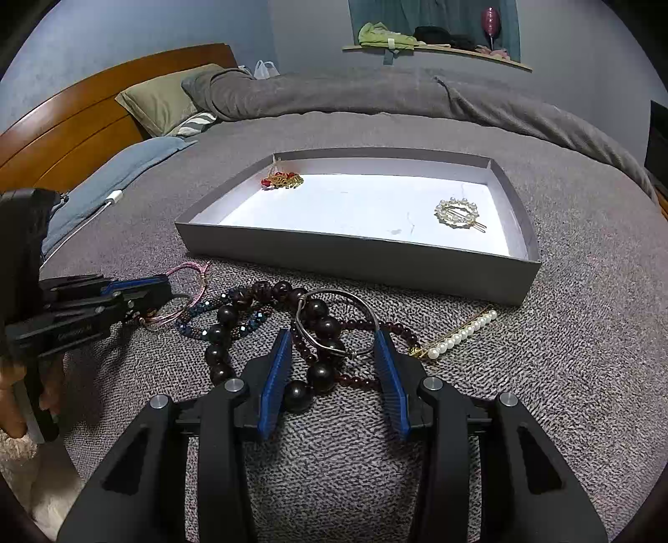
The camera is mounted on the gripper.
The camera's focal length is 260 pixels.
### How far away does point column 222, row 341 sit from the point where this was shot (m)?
0.139m

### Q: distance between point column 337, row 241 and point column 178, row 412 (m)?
0.121m

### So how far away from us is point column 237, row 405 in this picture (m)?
0.069m

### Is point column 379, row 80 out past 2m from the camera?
nope

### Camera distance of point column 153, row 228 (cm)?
29.9cm

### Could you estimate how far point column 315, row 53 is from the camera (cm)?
167.9cm

